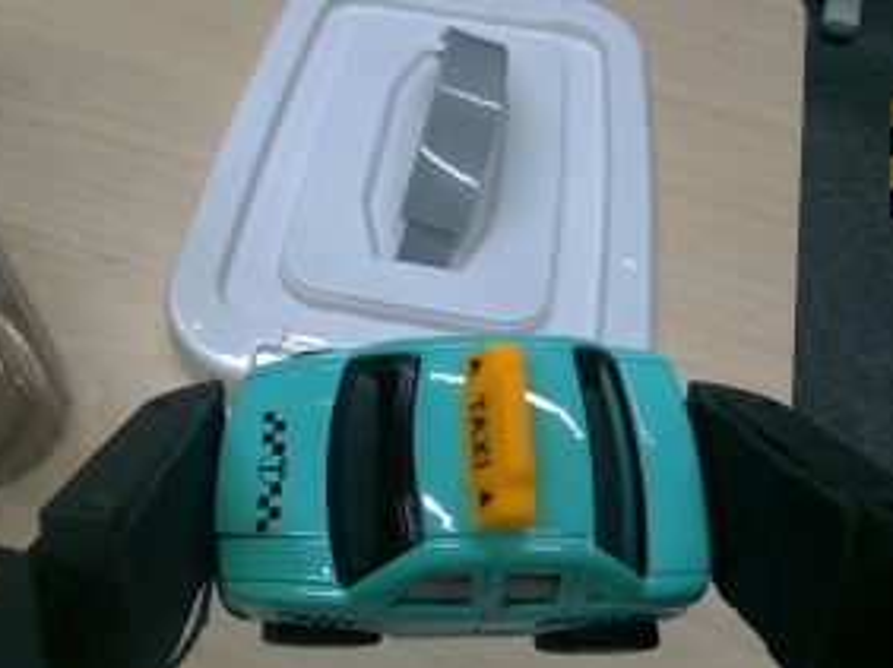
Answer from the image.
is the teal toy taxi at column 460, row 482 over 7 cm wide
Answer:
No.
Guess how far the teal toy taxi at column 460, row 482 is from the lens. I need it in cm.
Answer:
7.7 cm.
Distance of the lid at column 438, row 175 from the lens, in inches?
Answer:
9.4 in.
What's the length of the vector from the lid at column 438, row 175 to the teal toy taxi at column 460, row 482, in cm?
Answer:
18.2 cm.
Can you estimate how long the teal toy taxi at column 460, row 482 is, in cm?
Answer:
5.9 cm.
